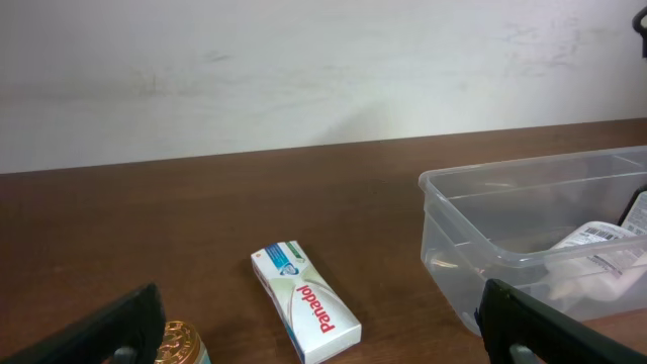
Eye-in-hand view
- Left or right of the claw is the gold-capped jar at <183, 350>?
= left
- Left or right of the claw is the container at <506, 206>?
= right
- you need to point at the gold-capped jar at <183, 350> - up or down in your camera picture?
= down
